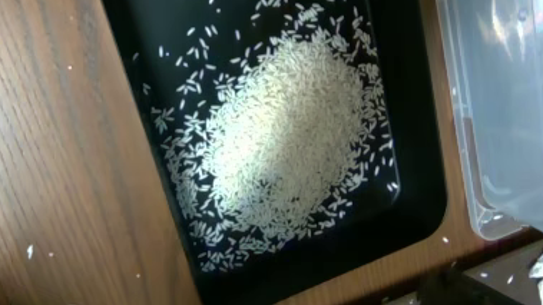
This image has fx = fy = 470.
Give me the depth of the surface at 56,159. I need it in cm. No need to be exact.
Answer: 28 cm.
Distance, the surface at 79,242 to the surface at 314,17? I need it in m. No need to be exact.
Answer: 0.22 m.
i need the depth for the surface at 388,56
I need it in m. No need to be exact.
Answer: 0.34 m.
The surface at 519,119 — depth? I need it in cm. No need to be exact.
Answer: 34 cm.
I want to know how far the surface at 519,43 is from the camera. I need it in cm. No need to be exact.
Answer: 31 cm.
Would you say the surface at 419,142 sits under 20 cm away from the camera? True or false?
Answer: False.
